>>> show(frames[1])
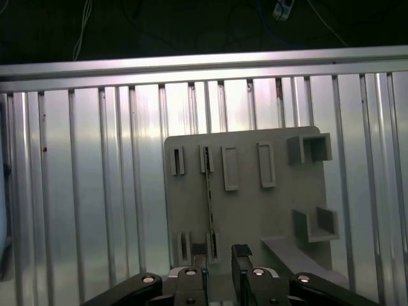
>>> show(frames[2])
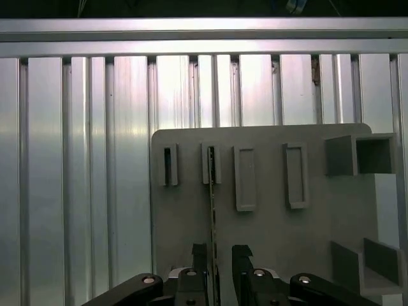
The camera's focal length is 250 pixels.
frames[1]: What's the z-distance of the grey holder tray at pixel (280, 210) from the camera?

328 millimeters.

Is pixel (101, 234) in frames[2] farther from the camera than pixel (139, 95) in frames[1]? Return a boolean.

False

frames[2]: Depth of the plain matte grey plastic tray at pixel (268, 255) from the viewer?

228 millimeters.

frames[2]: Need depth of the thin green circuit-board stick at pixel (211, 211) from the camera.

222 millimeters.

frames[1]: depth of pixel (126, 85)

337 millimeters.

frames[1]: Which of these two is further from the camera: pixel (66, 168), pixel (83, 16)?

Pixel (83, 16).

